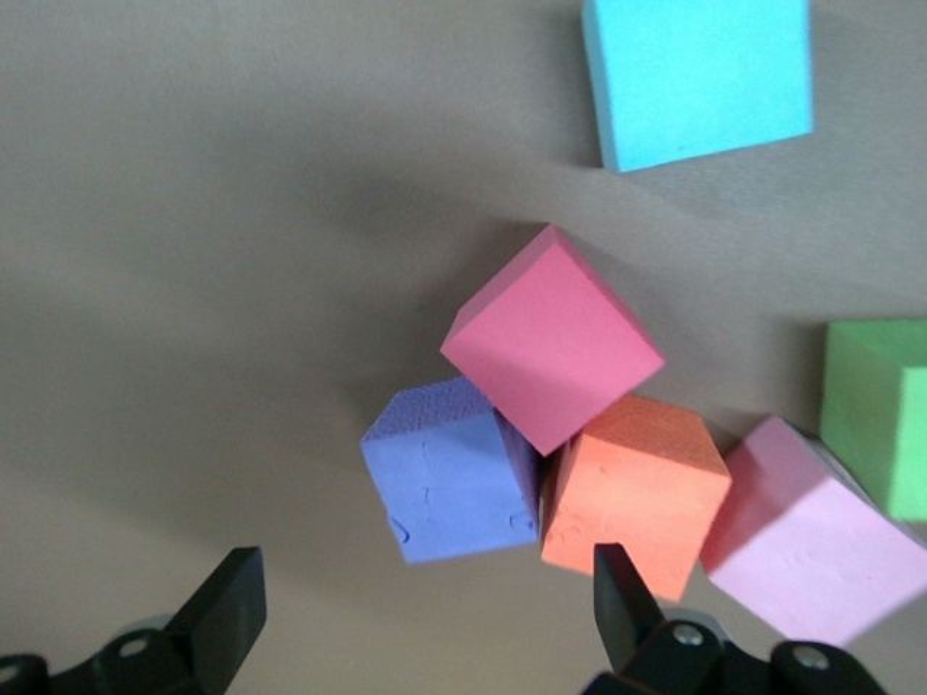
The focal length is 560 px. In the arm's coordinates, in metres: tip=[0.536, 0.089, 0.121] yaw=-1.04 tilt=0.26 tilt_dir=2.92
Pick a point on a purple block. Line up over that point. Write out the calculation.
Purple block: at (452, 469)
Going straight down, the gripper lands at: (465, 456)
Gap right in the image ≈ -0.005 m
Gap up in the image ≈ -0.006 m
Image right, in the arm's axes = (cos(yaw), sin(yaw)) = (cos(-1.04), sin(-1.04)) = (0.506, -0.862)
Image up, in the arm's axes = (-sin(yaw), cos(yaw)) = (0.862, 0.506)
Move = gap right × image right + gap up × image up = -0.005 × (0.506, -0.862) + (-0.006) × (0.862, 0.506) = (-0.008, 0.001) m
Target = tip + move = (0.536, 0.089) + (-0.008, 0.001) = (0.528, 0.090) m
Length of the move = √((-0.008)² + 0.001²) = 0.008 m
Already lined up (within 0.02 m)? 0.008 < 0.02, so yes
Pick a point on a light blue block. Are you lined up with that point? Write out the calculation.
Light blue block: at (697, 78)
Going straight down, the gripper lands at: (465, 456)
Gap right in the image ≈ 0.074 m
Gap up in the image ≈ 0.134 m
Image right, in the arm's axes = (cos(yaw), sin(yaw)) = (cos(-1.04), sin(-1.04)) = (0.506, -0.862)
Image up, in the arm's axes = (-sin(yaw), cos(yaw)) = (0.862, 0.506)
Move = gap right × image right + gap up × image up = 0.074 × (0.506, -0.862) + 0.134 × (0.862, 0.506) = (0.153, 0.004) m
Target = tip + move = (0.536, 0.089) + (0.153, 0.004) = (0.689, 0.093) m
Length of the move = √(0.153² + 0.004²) = 0.153 m
Lined up (within 0.02 m)? 0.153 ≥ 0.02, so no
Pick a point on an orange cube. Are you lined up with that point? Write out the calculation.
Orange cube: at (639, 481)
Going straight down, the gripper lands at: (465, 456)
Gap right in the image ≈ 0.067 m
Gap up in the image ≈ -0.006 m
Image right, in the arm's axes = (cos(yaw), sin(yaw)) = (cos(-1.04), sin(-1.04)) = (0.506, -0.862)
Image up, in the arm's axes = (-sin(yaw), cos(yaw)) = (0.862, 0.506)
Move = gap right × image right + gap up × image up = 0.067 × (0.506, -0.862) + (-0.006) × (0.862, 0.506) = (0.029, -0.061) m
Target = tip + move = (0.536, 0.089) + (0.029, -0.061) = (0.565, 0.028) m
Length of the move = √(0.029² + (-0.061)²) = 0.068 m
Lined up (within 0.02 m)? 0.068 ≥ 0.02, so no
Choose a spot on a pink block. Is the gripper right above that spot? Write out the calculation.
Pink block: at (800, 549)
Going straight down, the gripper lands at: (465, 456)
Gap right in the image ≈ 0.128 m
Gap up in the image ≈ -0.030 m
Image right, in the arm's axes = (cos(yaw), sin(yaw)) = (cos(-1.04), sin(-1.04)) = (0.506, -0.862)
Image up, in the arm's axes = (-sin(yaw), cos(yaw)) = (0.862, 0.506)
Move = gap right × image right + gap up × image up = 0.128 × (0.506, -0.862) + (-0.030) × (0.862, 0.506) = (0.039, -0.126) m
Target = tip + move = (0.536, 0.089) + (0.039, -0.126) = (0.575, -0.037) m
Length of the move = √(0.039² + (-0.126)²) = 0.132 m
Lined up (within 0.02 m)? 0.132 ≥ 0.02, so no
